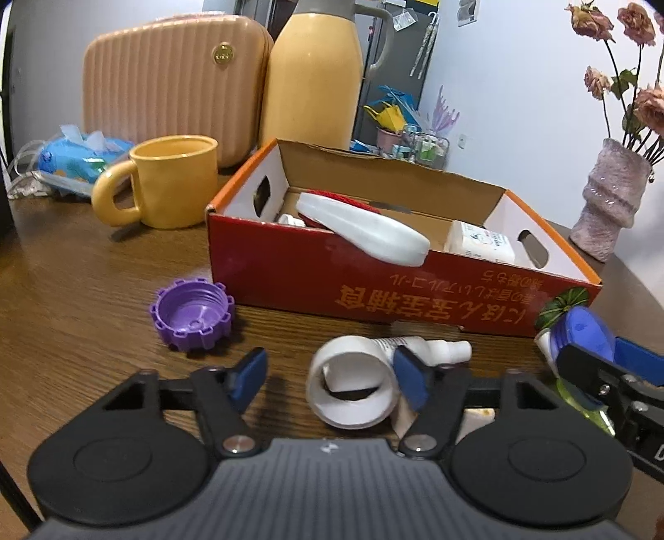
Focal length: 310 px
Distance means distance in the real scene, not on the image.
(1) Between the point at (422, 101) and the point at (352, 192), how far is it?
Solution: about 2.650 m
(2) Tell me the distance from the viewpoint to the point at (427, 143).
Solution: about 1.722 m
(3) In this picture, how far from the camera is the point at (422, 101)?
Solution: about 2.428 m
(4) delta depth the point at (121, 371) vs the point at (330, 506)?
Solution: about 0.110 m
